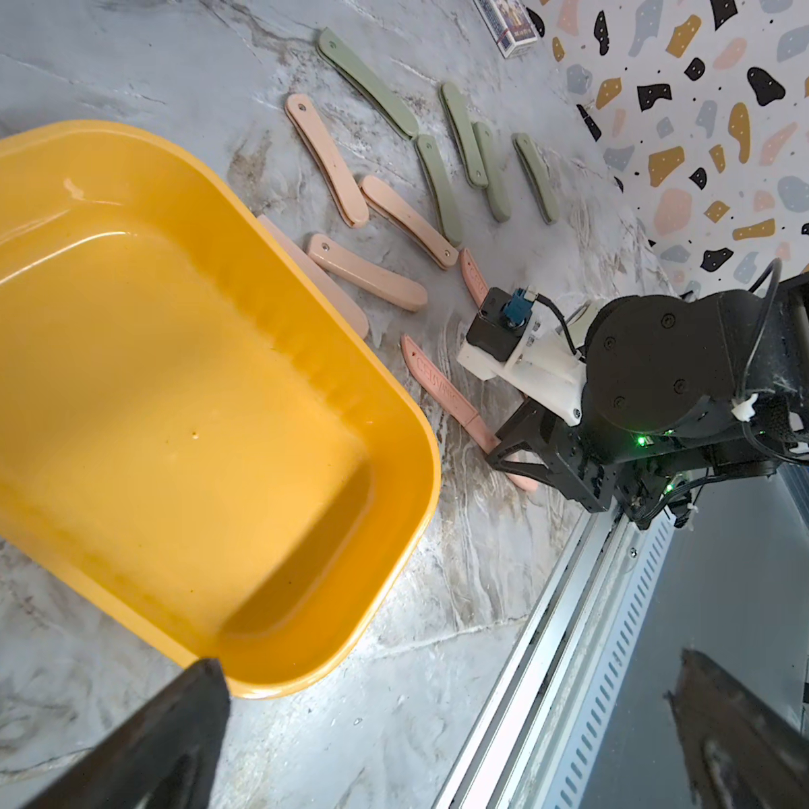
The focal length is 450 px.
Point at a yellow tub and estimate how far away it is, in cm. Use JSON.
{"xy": [73, 338], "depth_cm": 22.8}
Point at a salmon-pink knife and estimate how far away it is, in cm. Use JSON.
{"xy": [437, 385], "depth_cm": 36.4}
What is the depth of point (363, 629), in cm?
21.9
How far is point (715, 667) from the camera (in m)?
0.09
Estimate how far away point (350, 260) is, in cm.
33.3
